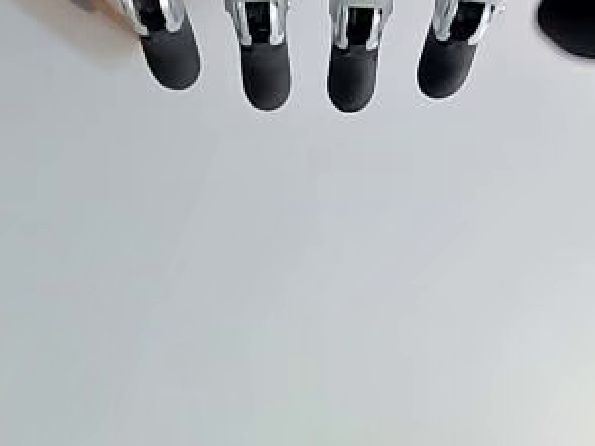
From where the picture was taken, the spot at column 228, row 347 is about 52.9cm away.
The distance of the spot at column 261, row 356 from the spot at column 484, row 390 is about 22.6cm.
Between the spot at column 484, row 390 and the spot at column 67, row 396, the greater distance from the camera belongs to the spot at column 484, row 390.
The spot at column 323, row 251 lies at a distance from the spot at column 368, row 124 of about 12.2cm.
